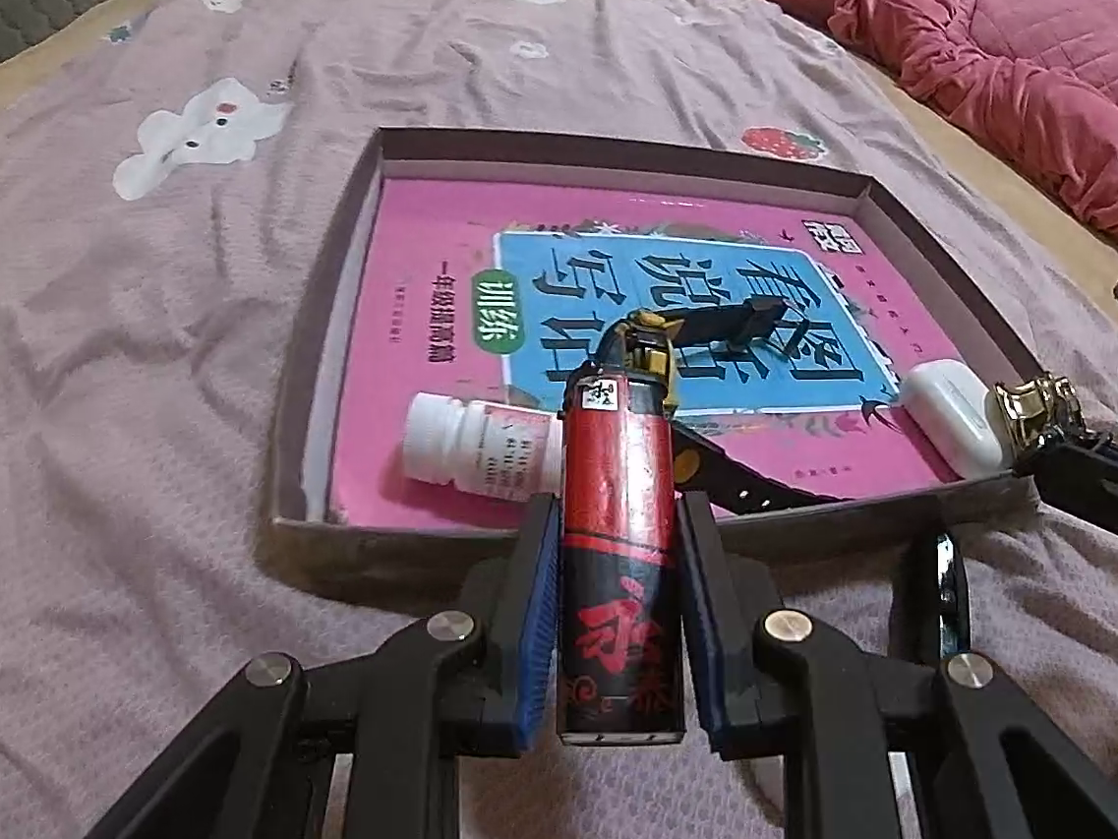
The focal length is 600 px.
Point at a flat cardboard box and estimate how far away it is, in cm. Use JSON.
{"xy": [617, 149], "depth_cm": 31.6}
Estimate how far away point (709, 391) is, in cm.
22.5
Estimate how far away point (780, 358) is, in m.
0.249
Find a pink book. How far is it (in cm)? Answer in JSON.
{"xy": [678, 277], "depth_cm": 27.5}
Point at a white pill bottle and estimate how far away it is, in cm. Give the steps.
Position in the image: (476, 448)
Endpoints: (476, 495), (491, 402)
Size in the image = √((491 - 476)² + (495 - 402)²) = 94 px
Actual size ≈ 2.6 cm
Depth = focal length × actual size / size in the image = 600 × 2.6 / 94 = 16.6 cm
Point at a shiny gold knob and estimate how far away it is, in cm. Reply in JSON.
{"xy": [1032, 408], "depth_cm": 20.1}
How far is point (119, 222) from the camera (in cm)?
21.7
